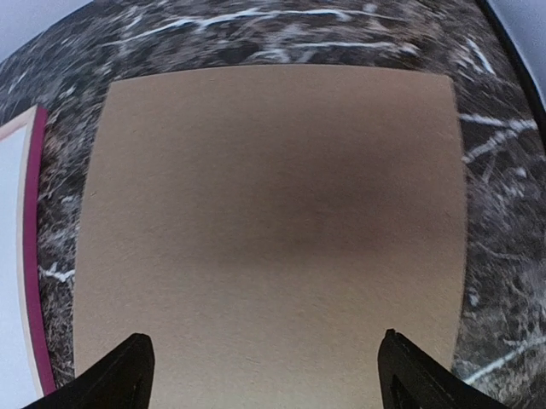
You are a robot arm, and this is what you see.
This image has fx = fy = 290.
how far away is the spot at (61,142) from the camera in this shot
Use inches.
9.9
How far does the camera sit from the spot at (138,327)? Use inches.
7.8
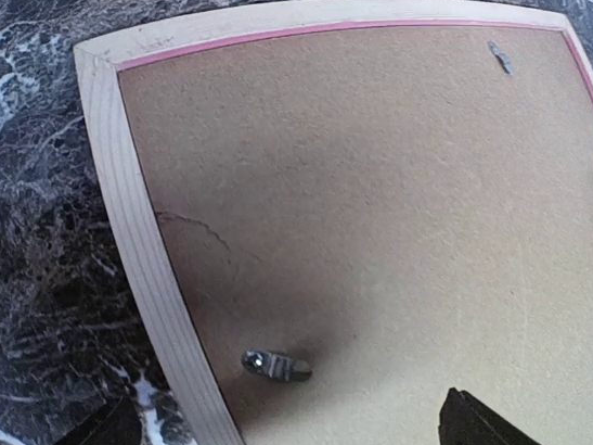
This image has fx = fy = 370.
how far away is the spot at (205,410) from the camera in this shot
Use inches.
4.8
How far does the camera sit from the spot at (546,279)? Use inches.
6.8
